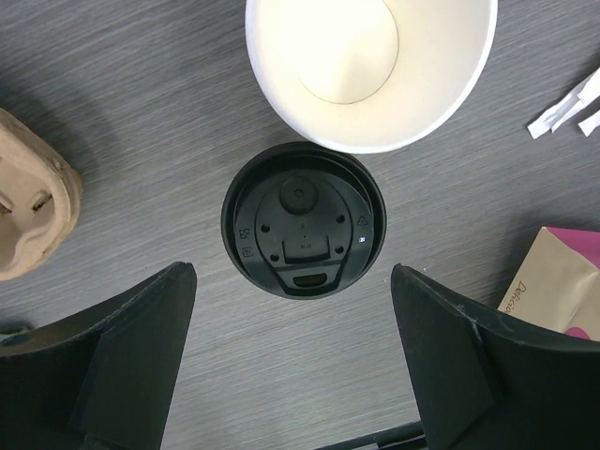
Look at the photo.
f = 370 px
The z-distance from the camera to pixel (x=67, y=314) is 32 centimeters.
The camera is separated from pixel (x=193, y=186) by 28 centimeters.
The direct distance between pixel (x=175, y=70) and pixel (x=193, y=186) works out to 8 centimeters.
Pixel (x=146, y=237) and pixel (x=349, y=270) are 18 centimeters apart.
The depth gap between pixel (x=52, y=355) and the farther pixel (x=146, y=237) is 23 centimeters.
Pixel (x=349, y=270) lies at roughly 19 centimeters from the camera.
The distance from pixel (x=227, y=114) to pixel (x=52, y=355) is 23 centimeters.
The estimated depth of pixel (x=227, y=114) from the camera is 26 centimeters.
